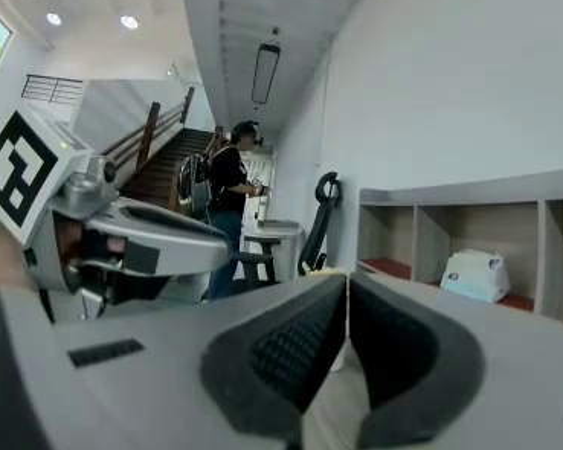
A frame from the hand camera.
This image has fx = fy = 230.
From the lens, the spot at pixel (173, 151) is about 5.21 m away.
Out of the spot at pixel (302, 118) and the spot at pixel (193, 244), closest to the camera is the spot at pixel (193, 244).
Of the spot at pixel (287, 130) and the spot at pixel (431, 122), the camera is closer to the spot at pixel (431, 122).
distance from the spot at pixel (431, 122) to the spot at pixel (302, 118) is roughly 2.24 m
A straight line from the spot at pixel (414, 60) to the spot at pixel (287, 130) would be 3.16 m long.
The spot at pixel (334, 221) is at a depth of 1.37 m.
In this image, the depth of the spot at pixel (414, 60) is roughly 0.63 m.
